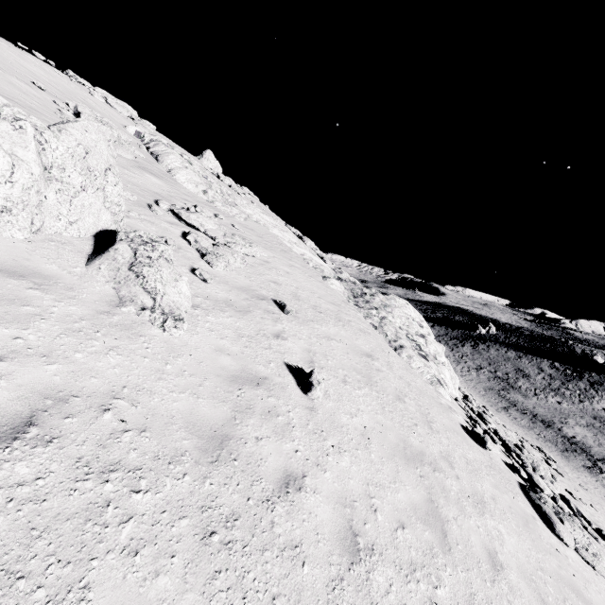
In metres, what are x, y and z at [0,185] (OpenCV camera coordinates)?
(-5.00, -1.93, 5.00)

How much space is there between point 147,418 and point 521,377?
6710 centimetres

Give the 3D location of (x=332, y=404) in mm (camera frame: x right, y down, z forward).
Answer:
(673, 2296, 6836)

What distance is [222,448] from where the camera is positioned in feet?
13.9

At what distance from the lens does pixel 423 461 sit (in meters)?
6.93

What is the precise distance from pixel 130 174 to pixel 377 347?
1266 centimetres

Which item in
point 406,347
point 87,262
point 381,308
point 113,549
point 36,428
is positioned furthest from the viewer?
point 381,308

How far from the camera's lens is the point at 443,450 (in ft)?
26.9

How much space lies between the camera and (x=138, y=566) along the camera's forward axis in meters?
2.70

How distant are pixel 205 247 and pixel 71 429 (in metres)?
7.58

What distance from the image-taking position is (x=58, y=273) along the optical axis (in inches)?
211

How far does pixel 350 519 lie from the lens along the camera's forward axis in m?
4.42

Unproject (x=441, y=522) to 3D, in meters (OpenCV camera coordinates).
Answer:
(2.53, 3.99, 5.50)

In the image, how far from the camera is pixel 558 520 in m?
8.71

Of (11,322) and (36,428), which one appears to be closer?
(36,428)

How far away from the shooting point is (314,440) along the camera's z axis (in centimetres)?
546

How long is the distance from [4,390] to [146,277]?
3085mm

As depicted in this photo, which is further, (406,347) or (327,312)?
(406,347)

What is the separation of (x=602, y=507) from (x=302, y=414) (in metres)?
28.7

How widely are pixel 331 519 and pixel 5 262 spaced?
6.42 metres

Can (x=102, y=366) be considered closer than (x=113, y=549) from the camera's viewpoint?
No

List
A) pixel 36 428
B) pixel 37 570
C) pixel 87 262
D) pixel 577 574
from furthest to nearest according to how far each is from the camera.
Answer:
pixel 577 574 > pixel 87 262 > pixel 36 428 > pixel 37 570

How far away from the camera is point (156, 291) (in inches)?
239
